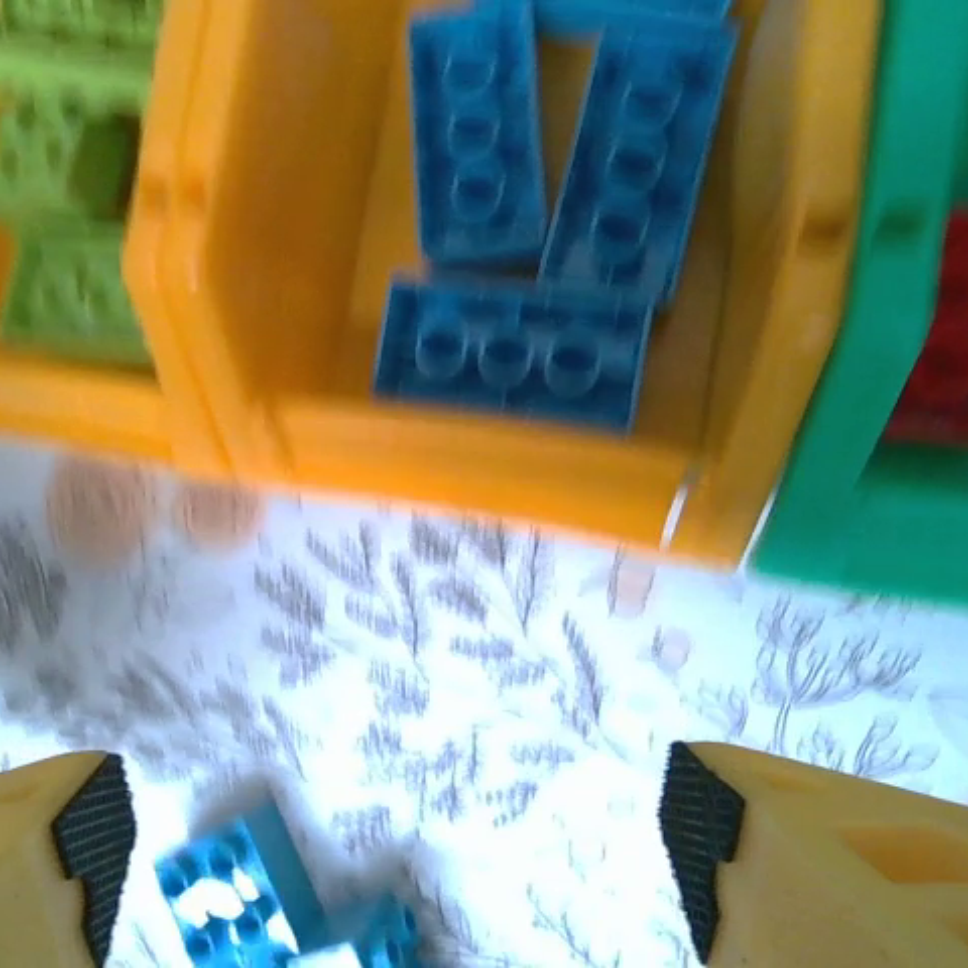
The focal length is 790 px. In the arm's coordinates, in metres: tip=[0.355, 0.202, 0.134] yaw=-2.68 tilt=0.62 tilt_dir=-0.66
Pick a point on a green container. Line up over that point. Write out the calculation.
Green container: pixel (866, 525)
Spot straight below the gripper: (527, 665)
Error right in the image ≈ 0.071 m
Error up in the image ≈ 0.032 m
Image right, in the arm's axes = (cos(yaw), sin(yaw)) = (cos(-2.68), sin(-2.68)) = (-0.895, -0.445)
Image up, in the arm's axes = (-sin(yaw), cos(yaw)) = (0.445, -0.895)
Move = error right * image right + error up * image up = 0.071 * (-0.895, -0.445) + 0.032 * (0.445, -0.895) = (-0.049, -0.060) m
New position = tip + move = (0.355, 0.202) + (-0.049, -0.060) = (0.306, 0.142) m
Length of the move = sqrt((-0.049)^2 + (-0.060)^2) = 0.077 m
Lined up to begin with (within 0.02 m)? 0.077 >= 0.02, so no
